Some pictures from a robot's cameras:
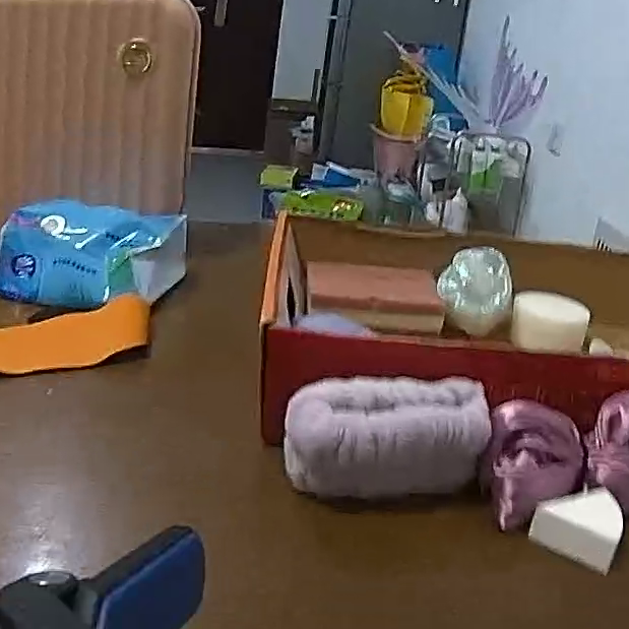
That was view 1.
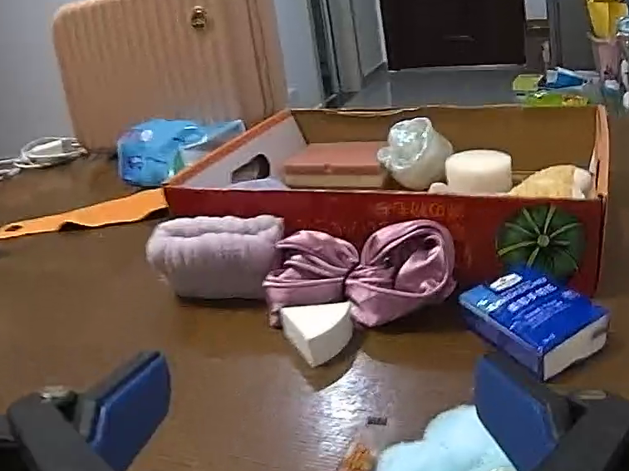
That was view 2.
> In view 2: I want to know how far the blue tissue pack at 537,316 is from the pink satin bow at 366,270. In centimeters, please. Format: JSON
{"answer_cm": 10.9}
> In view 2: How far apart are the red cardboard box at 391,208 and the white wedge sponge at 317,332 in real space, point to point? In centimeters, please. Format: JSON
{"answer_cm": 9.7}
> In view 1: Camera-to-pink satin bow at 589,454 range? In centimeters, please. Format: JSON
{"answer_cm": 38.8}
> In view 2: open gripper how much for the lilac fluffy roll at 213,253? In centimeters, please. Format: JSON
{"answer_cm": 6.0}
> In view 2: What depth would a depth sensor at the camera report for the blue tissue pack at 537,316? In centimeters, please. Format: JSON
{"answer_cm": 32.0}
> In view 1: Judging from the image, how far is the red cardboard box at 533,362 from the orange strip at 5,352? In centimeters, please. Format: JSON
{"answer_cm": 33.0}
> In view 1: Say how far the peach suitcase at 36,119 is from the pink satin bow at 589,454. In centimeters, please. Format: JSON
{"answer_cm": 50.5}
